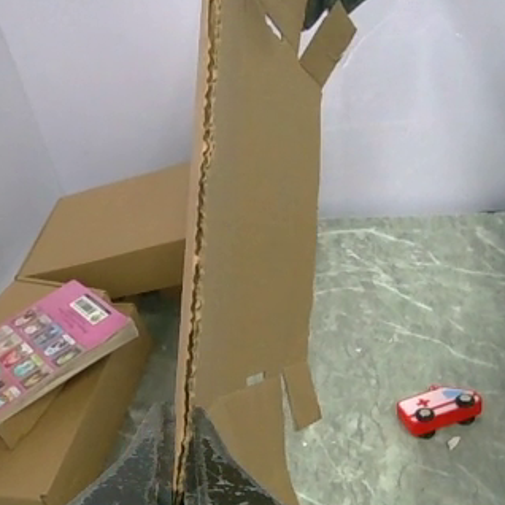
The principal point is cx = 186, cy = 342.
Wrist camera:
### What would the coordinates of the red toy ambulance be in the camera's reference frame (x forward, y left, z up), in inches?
(22.0, -8.9, -2.4)

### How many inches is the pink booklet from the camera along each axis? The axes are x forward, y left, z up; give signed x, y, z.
(23.9, 7.0, -1.1)

